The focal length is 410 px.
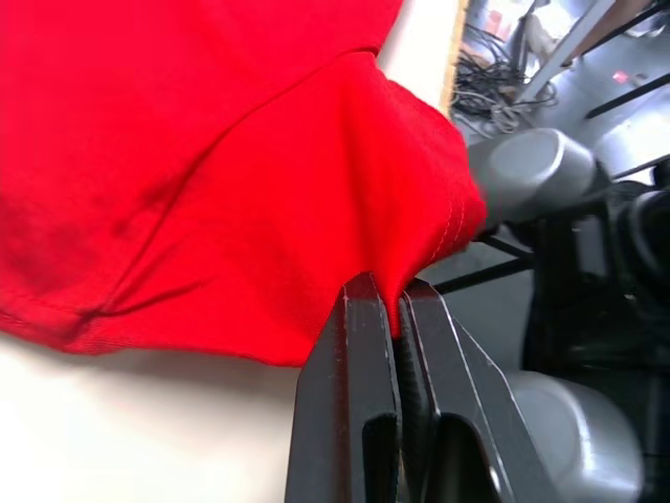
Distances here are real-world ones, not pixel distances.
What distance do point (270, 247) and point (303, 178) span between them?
0.078ft

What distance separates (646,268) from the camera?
0.289m

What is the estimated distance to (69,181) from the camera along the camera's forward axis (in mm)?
131

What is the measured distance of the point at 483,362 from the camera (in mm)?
64

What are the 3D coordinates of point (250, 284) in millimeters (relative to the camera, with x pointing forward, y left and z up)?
(119, 24, -10)

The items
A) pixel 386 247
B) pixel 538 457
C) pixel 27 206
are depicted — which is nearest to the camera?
pixel 538 457

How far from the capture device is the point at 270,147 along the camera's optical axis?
0.136 m

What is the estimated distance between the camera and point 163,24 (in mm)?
167

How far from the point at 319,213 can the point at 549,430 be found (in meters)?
0.261

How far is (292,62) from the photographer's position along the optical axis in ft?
0.527

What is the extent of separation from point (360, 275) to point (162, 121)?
0.103m

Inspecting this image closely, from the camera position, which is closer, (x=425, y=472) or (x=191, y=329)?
(x=425, y=472)

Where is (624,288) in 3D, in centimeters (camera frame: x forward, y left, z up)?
(29.9, -21.3, -2.8)

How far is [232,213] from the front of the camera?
0.421 ft

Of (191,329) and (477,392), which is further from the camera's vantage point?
(191,329)

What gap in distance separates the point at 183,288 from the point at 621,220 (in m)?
0.329

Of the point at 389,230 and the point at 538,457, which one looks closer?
the point at 538,457

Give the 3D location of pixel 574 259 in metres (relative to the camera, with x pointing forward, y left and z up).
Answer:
(0.330, -0.193, -0.007)

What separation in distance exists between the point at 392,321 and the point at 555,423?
0.897 ft

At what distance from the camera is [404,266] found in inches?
3.26

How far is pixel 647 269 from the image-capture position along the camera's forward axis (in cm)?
28.9

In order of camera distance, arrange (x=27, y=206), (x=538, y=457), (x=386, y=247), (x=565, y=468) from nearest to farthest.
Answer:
(x=538, y=457) < (x=386, y=247) < (x=27, y=206) < (x=565, y=468)

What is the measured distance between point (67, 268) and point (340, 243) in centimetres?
8.2
